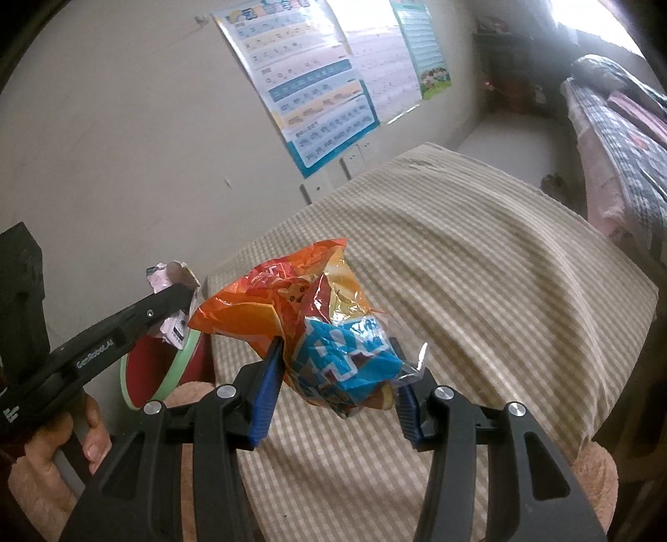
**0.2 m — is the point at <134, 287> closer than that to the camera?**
No

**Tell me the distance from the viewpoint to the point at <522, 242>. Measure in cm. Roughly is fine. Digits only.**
25

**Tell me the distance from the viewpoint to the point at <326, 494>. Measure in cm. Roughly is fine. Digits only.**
17

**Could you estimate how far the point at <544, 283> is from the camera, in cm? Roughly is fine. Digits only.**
21

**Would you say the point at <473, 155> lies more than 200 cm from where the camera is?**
No

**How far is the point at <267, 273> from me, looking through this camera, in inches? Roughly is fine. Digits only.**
5

